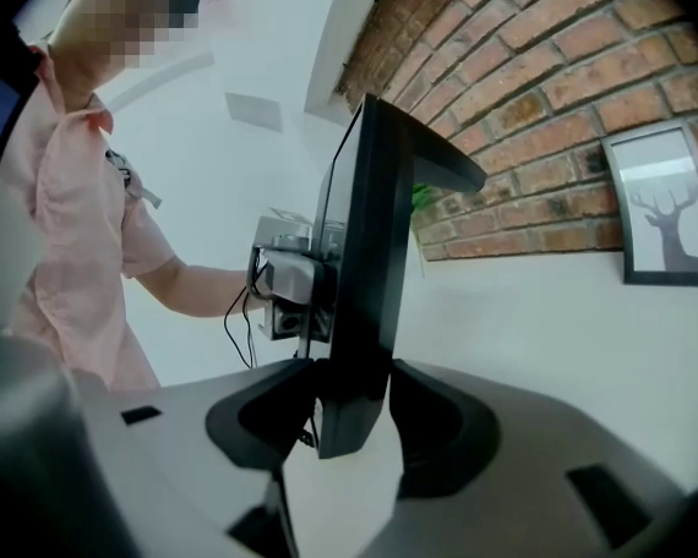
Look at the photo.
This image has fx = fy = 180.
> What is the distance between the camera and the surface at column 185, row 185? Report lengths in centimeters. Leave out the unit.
47.0
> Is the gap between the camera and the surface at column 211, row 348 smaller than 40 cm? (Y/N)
N
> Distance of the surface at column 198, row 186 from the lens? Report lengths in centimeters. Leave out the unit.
48.7
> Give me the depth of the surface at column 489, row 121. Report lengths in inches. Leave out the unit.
9.0
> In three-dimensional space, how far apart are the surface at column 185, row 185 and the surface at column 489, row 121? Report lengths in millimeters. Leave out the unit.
869
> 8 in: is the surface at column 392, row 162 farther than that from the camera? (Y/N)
N
